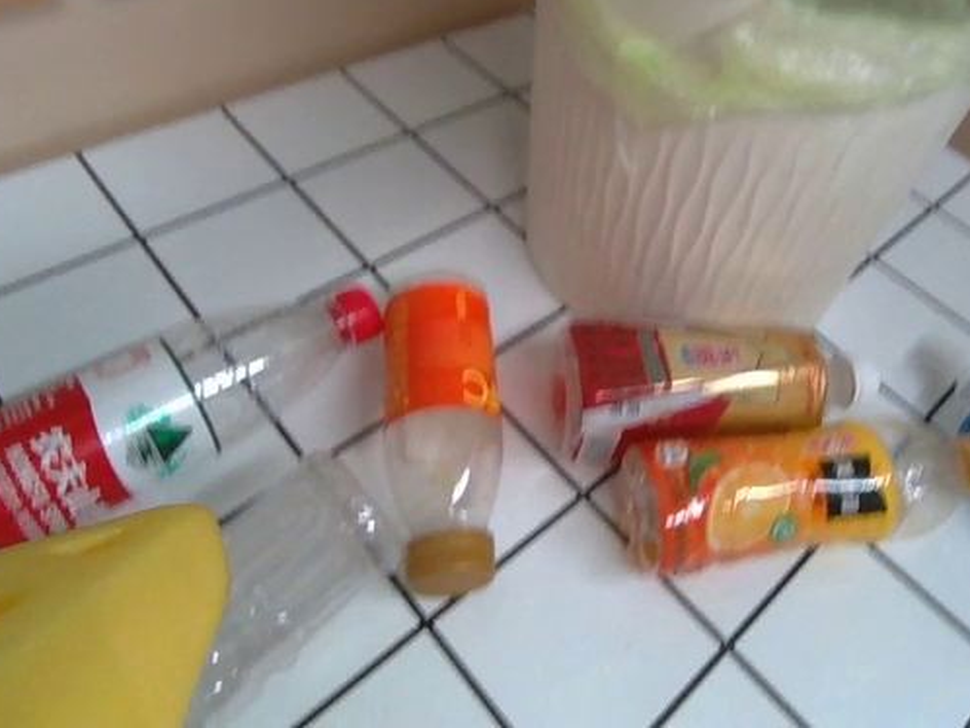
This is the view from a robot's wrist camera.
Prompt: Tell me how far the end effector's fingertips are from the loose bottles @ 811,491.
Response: It measures 29.8 centimeters.

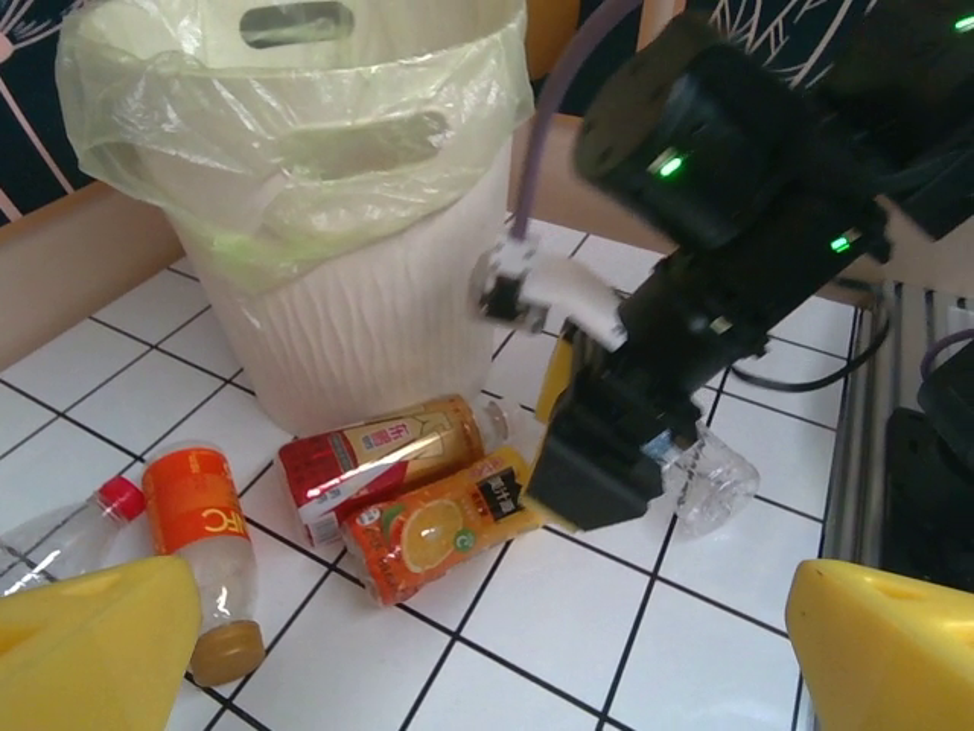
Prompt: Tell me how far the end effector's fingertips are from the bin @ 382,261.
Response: It measures 28.9 centimeters.

